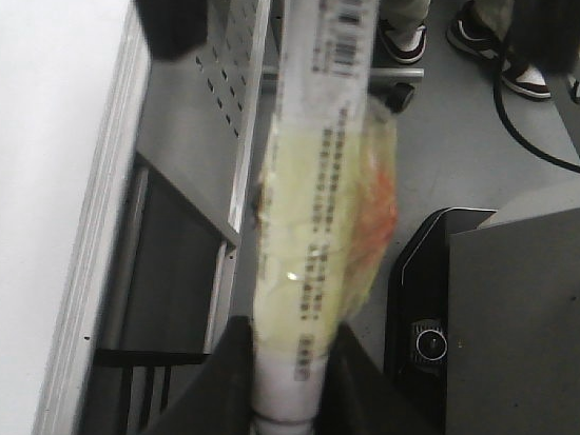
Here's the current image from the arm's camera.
1. Looking at this photo, what's the depth of point (544, 304), in millimeters?
approximately 577 millimetres
2. Which object, point (186, 0) or point (146, 87), has more distance to the camera?
point (146, 87)
3. closest to cam between point (485, 422) and point (543, 361)?
point (543, 361)
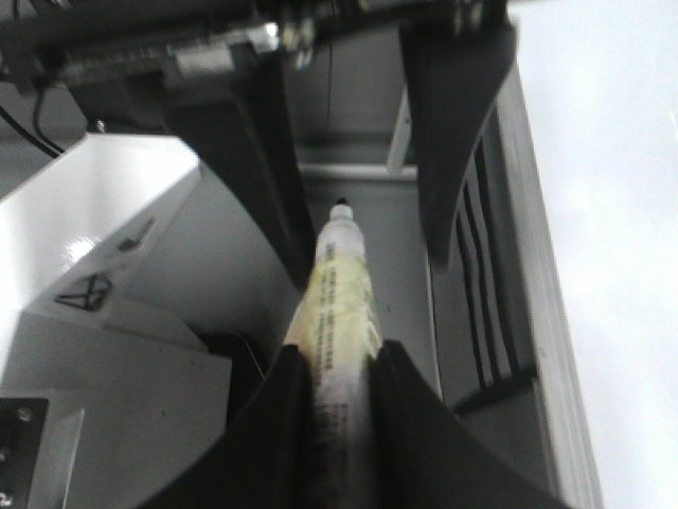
4. Looking at this photo, what's the depth of point (48, 188), in millimeters?
approximately 419 millimetres
5. Which object, point (463, 473) or point (263, 34), has more distance to the camera?
point (263, 34)
6. closest to cam between point (82, 33) and point (109, 475)?
point (82, 33)
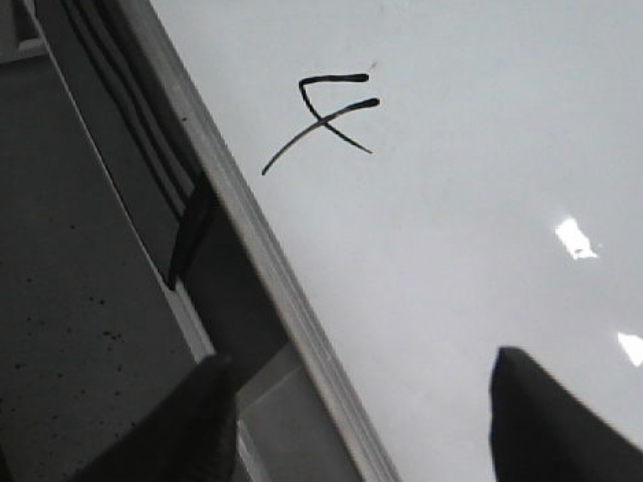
7. Looking at this photo, what's the depth of point (139, 8), in millimeters?
approximately 421 millimetres
8. Which object, point (336, 251) or point (115, 245), has more distance to the camera?
point (115, 245)
9. closest to cam between point (495, 69) and point (50, 233)?
point (495, 69)
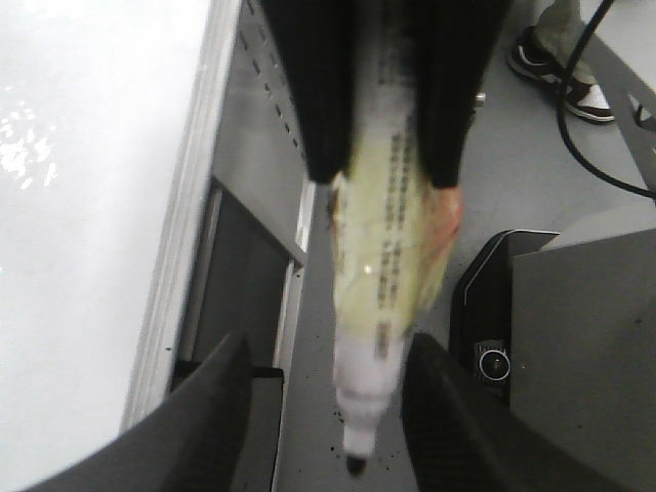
10. Looking at this photo, what's the depth of point (276, 131), in millimeters?
approximately 569 millimetres
11. Which object, point (547, 28) or point (4, 158), has more distance to the camera?
point (547, 28)
12. closest to cam between point (475, 127) and point (595, 327)?
point (595, 327)
